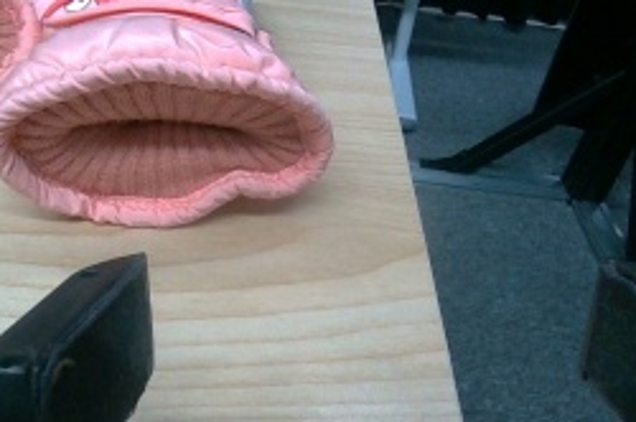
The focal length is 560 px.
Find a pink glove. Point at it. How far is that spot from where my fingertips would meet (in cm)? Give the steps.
Where the fingertips would meet: pixel (355, 293), depth ≈ 11.2 cm
Pink glove: pixel (156, 120), depth ≈ 16.4 cm
Forward = object depth - fingertip depth = 16.4 - 11.2 = 5.2 cm
Right of the fingertips ≈ -5.5 cm
Down from the fingertips ≈ -4.8 cm
Total distance = sqrt(forward^2 + right^2 + down^2) = sqrt(5.2^2 + (-5.5)^2 + (-4.8)^2) = 9.0 cm
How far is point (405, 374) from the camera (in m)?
0.148
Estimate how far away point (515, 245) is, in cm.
113.2
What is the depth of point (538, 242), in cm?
114.6
